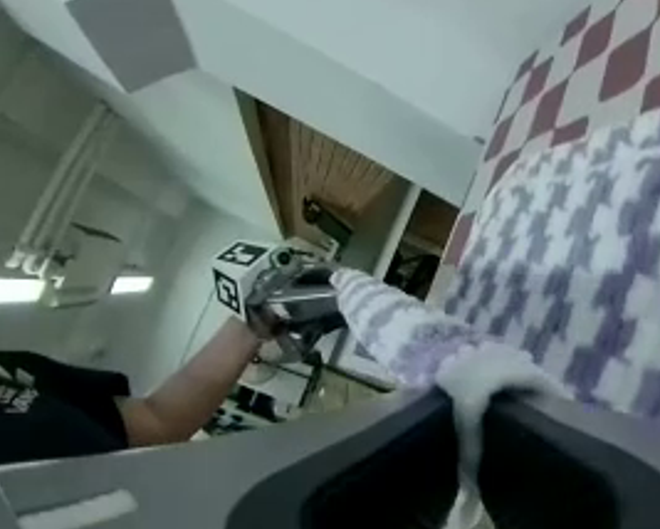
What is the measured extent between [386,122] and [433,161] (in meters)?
0.164

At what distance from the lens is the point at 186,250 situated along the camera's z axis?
6.271 m

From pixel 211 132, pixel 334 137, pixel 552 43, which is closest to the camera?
pixel 552 43

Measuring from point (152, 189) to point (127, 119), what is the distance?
2.043 m

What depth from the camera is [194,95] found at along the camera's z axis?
1.549 m

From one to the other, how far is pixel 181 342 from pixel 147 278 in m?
1.153

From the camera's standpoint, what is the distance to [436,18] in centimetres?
62.4

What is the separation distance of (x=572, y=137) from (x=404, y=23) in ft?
1.625

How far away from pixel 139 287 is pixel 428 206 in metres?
5.352

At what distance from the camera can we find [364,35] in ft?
2.115

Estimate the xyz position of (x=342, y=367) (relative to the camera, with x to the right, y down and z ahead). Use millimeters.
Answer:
(34, 354, 1323)

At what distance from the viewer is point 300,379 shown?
6.653 meters

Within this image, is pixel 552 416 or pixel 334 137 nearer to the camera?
pixel 552 416

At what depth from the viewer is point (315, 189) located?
2.685 metres

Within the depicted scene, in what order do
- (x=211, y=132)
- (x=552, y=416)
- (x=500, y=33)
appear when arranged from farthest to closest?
(x=211, y=132) → (x=500, y=33) → (x=552, y=416)

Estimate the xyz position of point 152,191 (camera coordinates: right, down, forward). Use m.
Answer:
(-2.363, -0.883, 4.999)

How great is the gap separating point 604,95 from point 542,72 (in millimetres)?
218

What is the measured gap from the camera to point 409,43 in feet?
2.125

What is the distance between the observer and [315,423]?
3.69 inches

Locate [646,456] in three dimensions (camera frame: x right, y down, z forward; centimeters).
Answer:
(5.9, 4.2, 5.4)

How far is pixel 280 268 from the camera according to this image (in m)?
0.504

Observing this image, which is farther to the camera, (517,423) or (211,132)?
(211,132)

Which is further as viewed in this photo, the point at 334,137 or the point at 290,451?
the point at 334,137
